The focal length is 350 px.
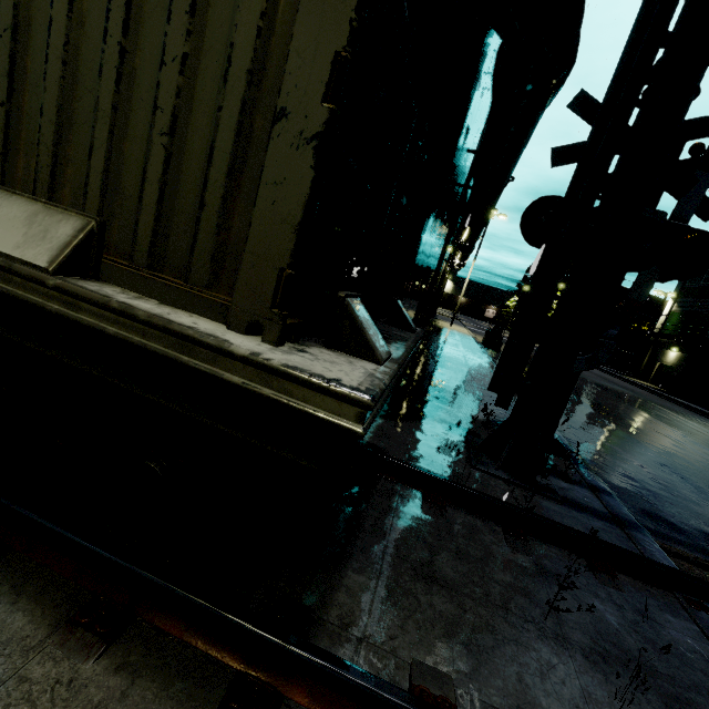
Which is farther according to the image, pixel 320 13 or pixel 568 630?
pixel 568 630

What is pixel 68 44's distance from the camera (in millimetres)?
1426

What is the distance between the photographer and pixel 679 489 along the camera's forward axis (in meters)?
6.93

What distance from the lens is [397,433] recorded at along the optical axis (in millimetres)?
4734

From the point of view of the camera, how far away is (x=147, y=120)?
4.64ft

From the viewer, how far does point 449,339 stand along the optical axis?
1938 cm

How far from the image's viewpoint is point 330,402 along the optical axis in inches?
44.6

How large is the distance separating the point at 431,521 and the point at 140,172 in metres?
3.16

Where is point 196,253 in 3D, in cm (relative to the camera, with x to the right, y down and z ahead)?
(-63, -40, 141)

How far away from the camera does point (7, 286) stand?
4.61 ft

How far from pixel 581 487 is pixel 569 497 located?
1.88ft

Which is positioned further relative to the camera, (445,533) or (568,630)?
(445,533)

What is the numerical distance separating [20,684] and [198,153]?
2141 mm

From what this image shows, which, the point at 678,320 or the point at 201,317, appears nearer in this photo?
the point at 201,317

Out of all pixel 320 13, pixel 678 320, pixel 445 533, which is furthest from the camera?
pixel 678 320

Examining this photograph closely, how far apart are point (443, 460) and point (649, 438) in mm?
10428

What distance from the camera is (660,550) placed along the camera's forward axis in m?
3.77

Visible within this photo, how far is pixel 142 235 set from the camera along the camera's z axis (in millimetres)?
1457

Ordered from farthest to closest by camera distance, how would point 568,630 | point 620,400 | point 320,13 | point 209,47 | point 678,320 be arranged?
1. point 678,320
2. point 620,400
3. point 568,630
4. point 209,47
5. point 320,13

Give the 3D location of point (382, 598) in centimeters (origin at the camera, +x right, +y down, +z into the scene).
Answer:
(17, 151, 219)

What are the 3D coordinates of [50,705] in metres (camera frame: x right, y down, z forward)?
(-1.13, 1.30, 1.32)

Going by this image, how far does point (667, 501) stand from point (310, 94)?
812 centimetres

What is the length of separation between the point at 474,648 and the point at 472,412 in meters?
5.03
